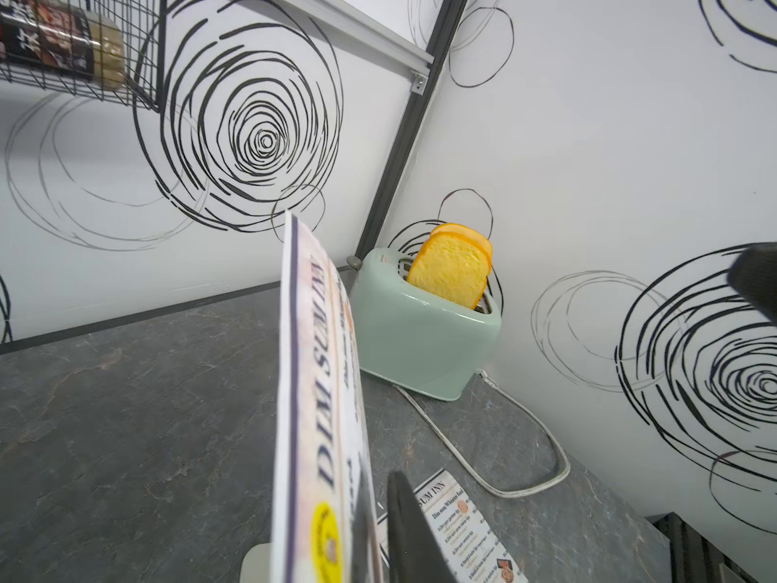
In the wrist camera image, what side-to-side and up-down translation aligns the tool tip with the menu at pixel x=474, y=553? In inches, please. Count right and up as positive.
[4.9, -13.0]
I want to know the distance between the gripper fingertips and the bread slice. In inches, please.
15.4
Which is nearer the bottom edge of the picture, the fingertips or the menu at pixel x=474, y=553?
the menu at pixel x=474, y=553
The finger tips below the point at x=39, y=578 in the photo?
nope
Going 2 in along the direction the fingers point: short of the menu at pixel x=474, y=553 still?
yep
